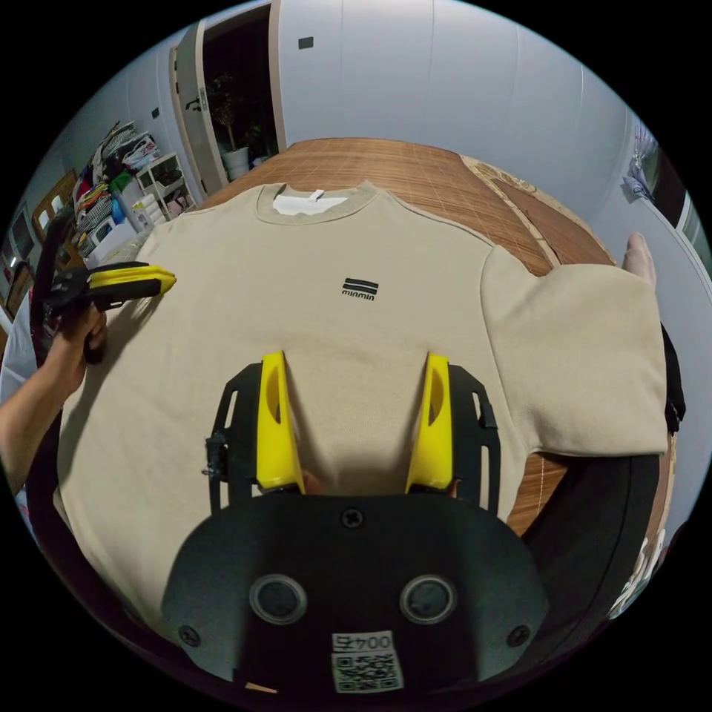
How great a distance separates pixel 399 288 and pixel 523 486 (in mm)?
236

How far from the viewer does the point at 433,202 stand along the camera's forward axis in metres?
0.331

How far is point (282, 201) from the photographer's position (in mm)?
309

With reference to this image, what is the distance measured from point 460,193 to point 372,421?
0.565 meters

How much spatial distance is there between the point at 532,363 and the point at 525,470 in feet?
0.334

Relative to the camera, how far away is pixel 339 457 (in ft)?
0.462

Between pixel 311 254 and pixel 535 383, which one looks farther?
pixel 311 254

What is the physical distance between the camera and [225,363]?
0.173 m

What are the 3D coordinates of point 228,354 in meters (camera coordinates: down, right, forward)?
(-0.008, -0.124, 0.178)

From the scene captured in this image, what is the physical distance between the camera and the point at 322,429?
0.150 metres

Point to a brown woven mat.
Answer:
(415,170)

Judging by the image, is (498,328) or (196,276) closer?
(498,328)

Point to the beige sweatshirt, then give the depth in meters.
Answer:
(356, 245), 0.243 meters

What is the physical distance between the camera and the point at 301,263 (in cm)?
22.9

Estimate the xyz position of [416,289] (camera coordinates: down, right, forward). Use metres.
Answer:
(-0.078, 0.062, 0.208)

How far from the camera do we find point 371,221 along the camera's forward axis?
0.269 metres

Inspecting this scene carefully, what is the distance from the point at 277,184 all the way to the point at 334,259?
11.06 inches

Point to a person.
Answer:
(638, 259)

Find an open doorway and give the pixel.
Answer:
[237, 96]

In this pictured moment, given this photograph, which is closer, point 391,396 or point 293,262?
point 391,396

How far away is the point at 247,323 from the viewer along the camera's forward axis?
192mm
